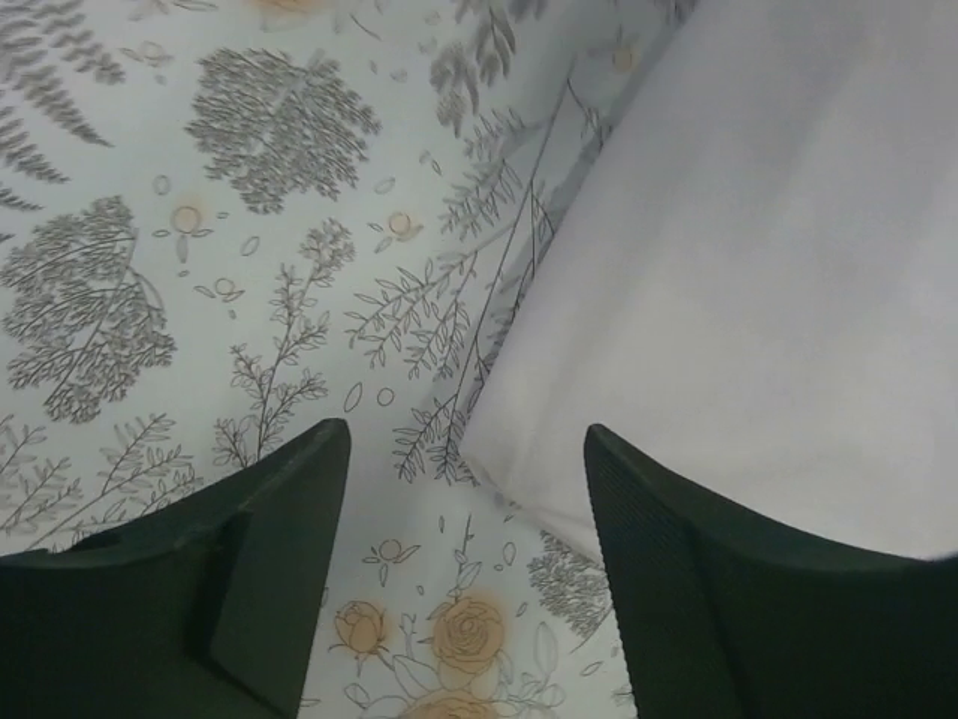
Prompt: I need the distance between the fingertips and the white cloth near (x=740, y=306).
Response: 14.5 centimeters

